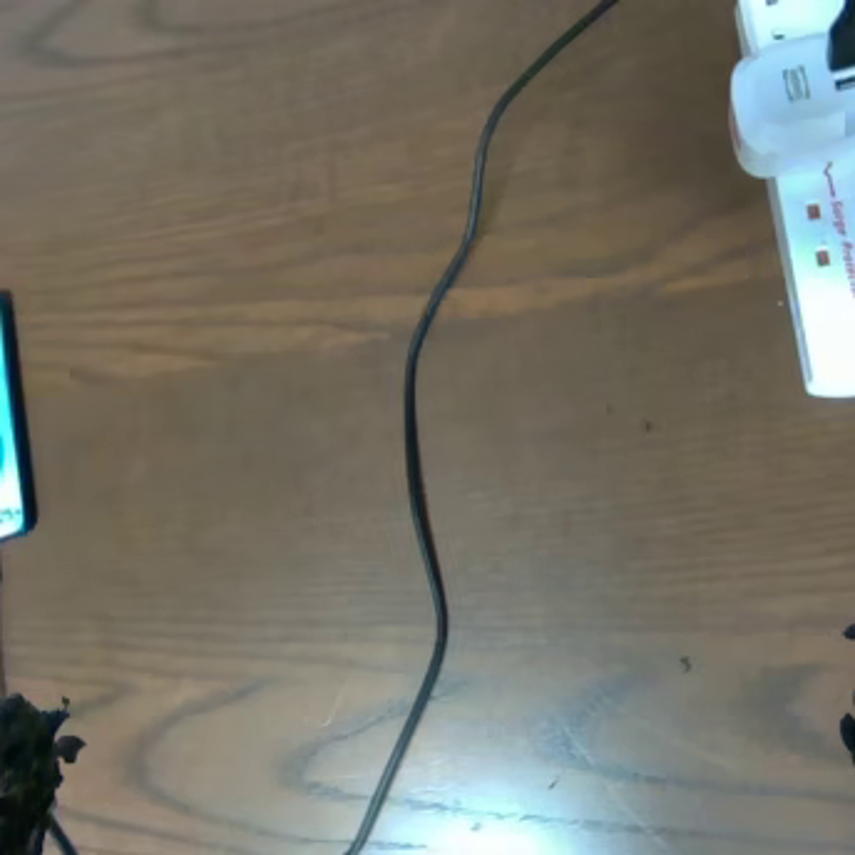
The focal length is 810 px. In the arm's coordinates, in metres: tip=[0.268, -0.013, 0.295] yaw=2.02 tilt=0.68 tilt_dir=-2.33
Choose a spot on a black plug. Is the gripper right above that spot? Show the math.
Black plug: at (851, 48)
Where the gripper would land: (599, 641)
Offset right in the picture: about 0.116 m
Offset up in the picture: about 0.243 m
Picture right, in the arm's axes = (cos(yaw), sin(yaw)) = (cos(2.02), sin(2.02)) = (-0.434, 0.901)
Picture up, in the arm's axes = (-sin(yaw), cos(yaw)) = (-0.901, -0.434)
Move = offset right * picture right + offset up * picture up = 0.116 * (-0.434, 0.901) + 0.243 * (-0.901, -0.434) = (-0.269, -0.001) m
Target = tip + move = (0.268, -0.013) + (-0.269, -0.001) = (-0.001, -0.014) m
Length of the move = sqrt((-0.269)^2 + (-0.001)^2) = 0.269 m
Lined up (within 0.02 m)? 0.269 >= 0.02, so no
